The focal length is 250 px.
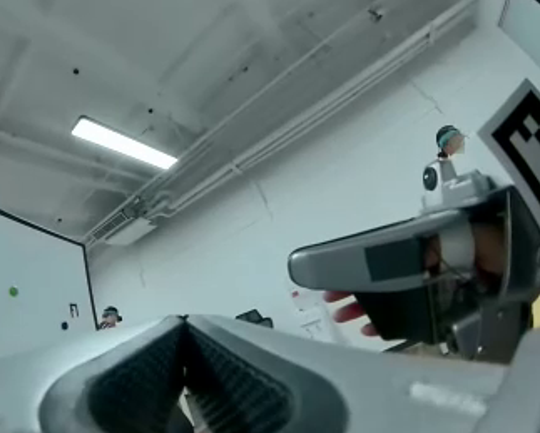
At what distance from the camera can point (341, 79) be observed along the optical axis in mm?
3380

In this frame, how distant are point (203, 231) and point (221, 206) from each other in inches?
18.74

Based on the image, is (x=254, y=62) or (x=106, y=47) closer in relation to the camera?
(x=106, y=47)

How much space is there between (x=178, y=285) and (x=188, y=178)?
5.524 ft

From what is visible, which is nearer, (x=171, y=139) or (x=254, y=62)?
(x=254, y=62)

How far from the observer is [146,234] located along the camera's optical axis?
402.0 cm

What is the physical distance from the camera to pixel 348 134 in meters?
3.306

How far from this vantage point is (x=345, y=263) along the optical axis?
0.471 ft

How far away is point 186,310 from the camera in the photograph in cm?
359.5

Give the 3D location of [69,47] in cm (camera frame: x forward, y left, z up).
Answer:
(147.2, 170.8, 156.7)

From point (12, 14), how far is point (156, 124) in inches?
84.06

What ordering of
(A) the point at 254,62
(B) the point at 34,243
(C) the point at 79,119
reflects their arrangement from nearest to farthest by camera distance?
(B) the point at 34,243 → (C) the point at 79,119 → (A) the point at 254,62

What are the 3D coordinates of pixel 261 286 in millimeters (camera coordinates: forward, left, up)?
(3360, 85, -916)

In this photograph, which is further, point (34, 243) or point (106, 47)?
point (106, 47)

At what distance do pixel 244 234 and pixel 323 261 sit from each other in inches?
134.03

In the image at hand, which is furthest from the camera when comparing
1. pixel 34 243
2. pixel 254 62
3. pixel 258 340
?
pixel 254 62

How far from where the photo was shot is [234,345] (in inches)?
3.41

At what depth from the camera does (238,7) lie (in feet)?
7.097

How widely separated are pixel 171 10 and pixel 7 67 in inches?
67.55

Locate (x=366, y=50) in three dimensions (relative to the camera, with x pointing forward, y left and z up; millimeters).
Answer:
(3221, -1494, 2198)

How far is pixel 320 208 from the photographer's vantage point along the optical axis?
10.837 ft

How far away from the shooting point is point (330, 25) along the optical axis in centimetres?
300.9

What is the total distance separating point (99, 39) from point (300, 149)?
276.8 cm
